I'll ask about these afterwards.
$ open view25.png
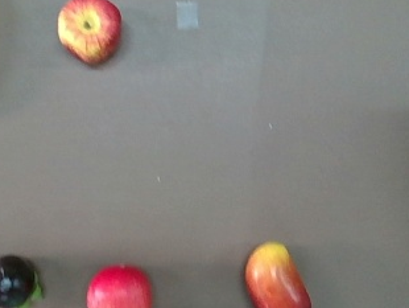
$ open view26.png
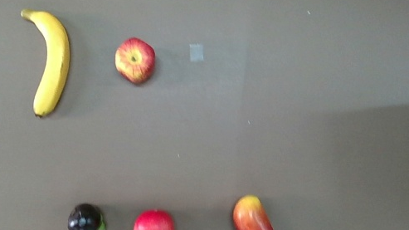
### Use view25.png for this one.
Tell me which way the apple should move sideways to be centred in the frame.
Right

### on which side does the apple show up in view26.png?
Left

